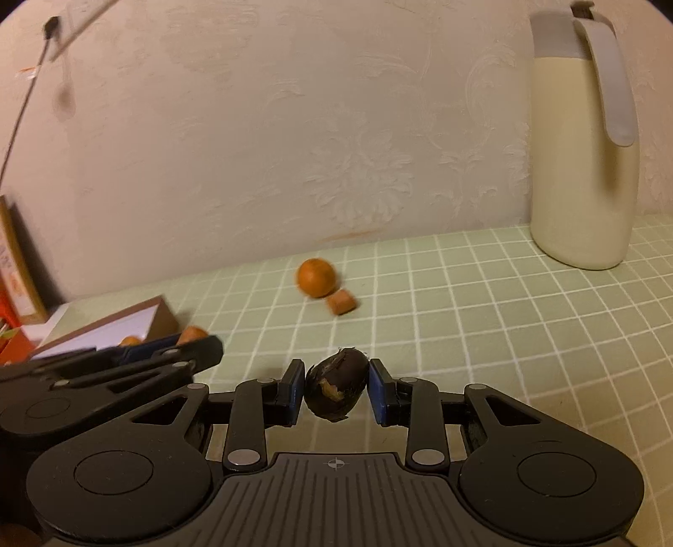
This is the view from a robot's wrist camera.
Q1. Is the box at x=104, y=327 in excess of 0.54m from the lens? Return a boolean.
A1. false

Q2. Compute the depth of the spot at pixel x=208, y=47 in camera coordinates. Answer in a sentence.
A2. The distance from the camera to the spot at pixel x=208, y=47 is 0.284m.

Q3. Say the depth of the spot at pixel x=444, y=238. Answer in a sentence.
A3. The camera is separated from the spot at pixel x=444, y=238 by 0.370m.

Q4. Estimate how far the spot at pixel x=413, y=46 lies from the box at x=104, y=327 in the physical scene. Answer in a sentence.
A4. The box at x=104, y=327 and the spot at pixel x=413, y=46 are 0.524m apart.

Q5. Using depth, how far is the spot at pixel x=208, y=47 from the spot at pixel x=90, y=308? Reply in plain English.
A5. Straight-line distance, the spot at pixel x=208, y=47 to the spot at pixel x=90, y=308: 0.507m.

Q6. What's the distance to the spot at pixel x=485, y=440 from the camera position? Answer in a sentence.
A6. The range from the camera to the spot at pixel x=485, y=440 is 0.061m.

